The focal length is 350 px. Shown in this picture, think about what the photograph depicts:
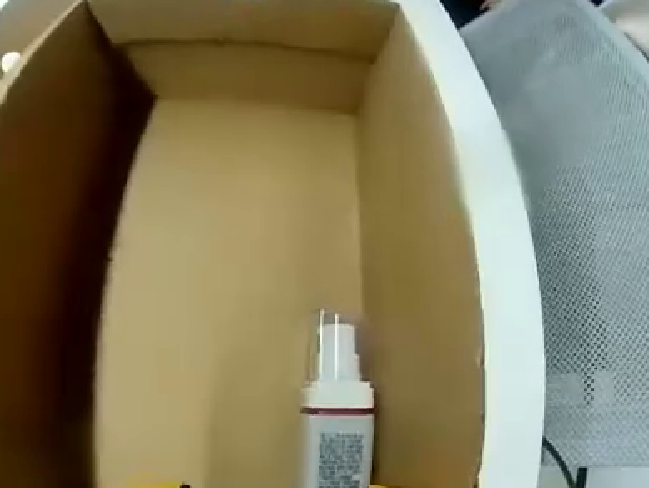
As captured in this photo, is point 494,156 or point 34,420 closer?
point 34,420

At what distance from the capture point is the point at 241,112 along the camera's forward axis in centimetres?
20.2

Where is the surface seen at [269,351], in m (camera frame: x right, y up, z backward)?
(-0.024, -0.048, -0.149)

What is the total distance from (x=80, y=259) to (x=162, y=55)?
0.388 ft

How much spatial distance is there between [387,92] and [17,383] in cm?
20.2

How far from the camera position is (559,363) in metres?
0.193

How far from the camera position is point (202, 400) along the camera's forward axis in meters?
0.134

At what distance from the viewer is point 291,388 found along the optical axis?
14.5 cm

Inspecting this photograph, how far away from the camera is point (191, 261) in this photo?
158mm

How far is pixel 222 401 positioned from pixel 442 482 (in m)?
0.098

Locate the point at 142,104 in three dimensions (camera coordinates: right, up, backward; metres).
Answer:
(-0.106, 0.093, -0.186)

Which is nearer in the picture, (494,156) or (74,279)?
(74,279)

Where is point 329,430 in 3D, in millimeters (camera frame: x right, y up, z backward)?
(3, -68, -117)

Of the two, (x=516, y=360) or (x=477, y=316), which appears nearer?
(x=477, y=316)

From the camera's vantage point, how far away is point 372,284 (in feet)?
0.528

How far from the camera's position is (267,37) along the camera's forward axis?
0.530 feet

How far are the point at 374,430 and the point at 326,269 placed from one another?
0.078m

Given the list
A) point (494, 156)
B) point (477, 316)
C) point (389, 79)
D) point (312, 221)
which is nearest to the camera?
point (477, 316)

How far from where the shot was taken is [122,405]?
0.408 ft

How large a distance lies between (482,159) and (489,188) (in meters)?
0.025

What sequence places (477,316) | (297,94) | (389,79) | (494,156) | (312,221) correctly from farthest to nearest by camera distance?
(494,156) → (297,94) → (312,221) → (389,79) → (477,316)

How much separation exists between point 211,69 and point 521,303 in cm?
23.2

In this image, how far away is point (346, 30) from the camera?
158 mm
